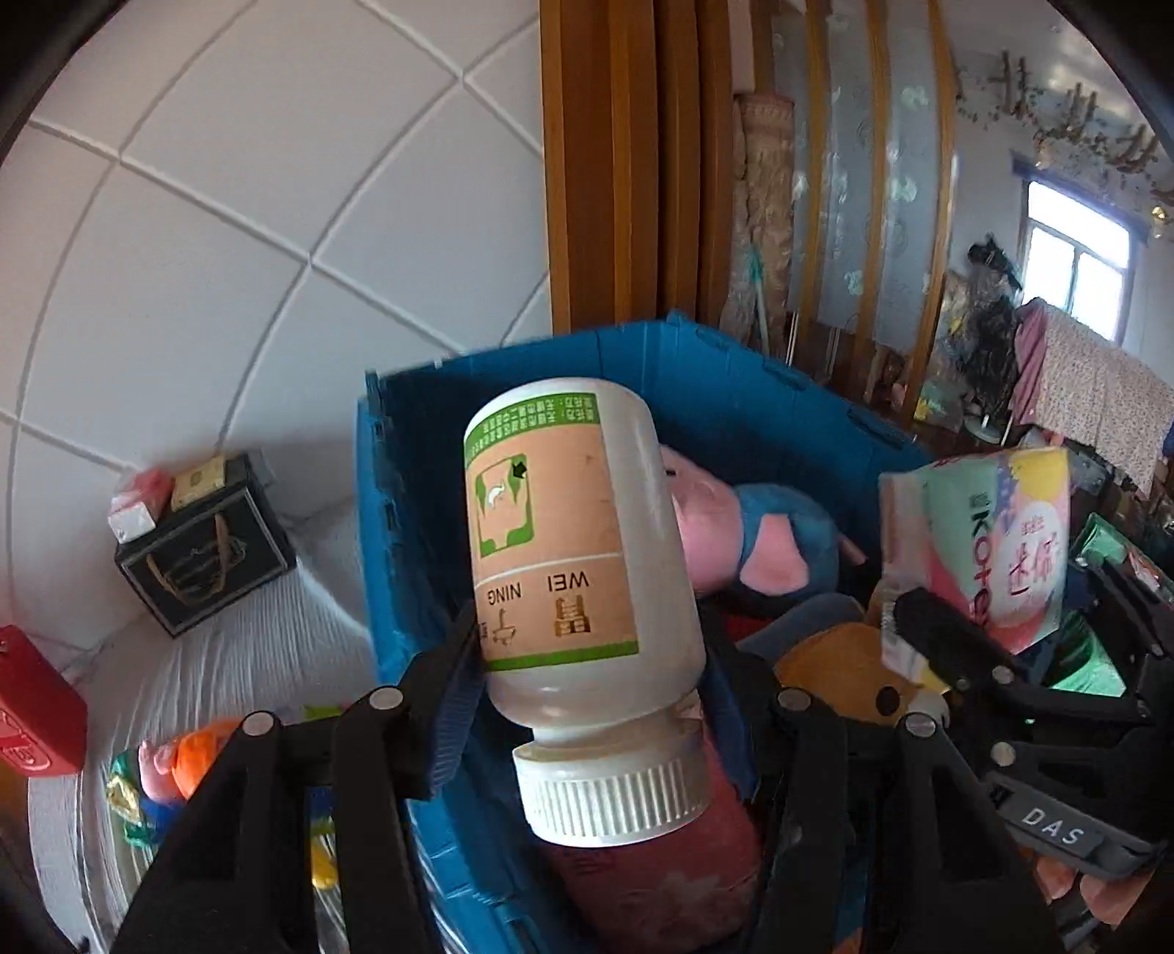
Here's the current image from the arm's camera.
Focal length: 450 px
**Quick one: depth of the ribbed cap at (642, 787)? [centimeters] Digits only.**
8.3

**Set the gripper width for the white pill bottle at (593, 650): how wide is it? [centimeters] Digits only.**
5.3

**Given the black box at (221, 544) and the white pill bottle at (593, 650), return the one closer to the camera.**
white pill bottle

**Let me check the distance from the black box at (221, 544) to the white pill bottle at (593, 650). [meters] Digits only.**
0.660

